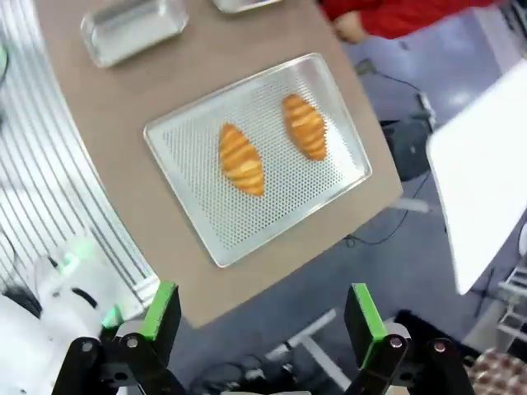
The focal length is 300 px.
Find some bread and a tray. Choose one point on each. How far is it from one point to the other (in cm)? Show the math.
Bread: at (240, 162), depth ≈ 52.4 cm
Tray: at (233, 221), depth ≈ 57.9 cm
Gap in the image plane ≈ 10.9 cm
Depth gap = 57.9 − 52.4 = 5.5 cm
Distance = √(gap in the image plane² + depth gap²) = √(10.9² + 5.5²) = 12.2 cm
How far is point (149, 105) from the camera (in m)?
0.51
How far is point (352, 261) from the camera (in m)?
1.73
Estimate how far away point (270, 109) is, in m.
0.58
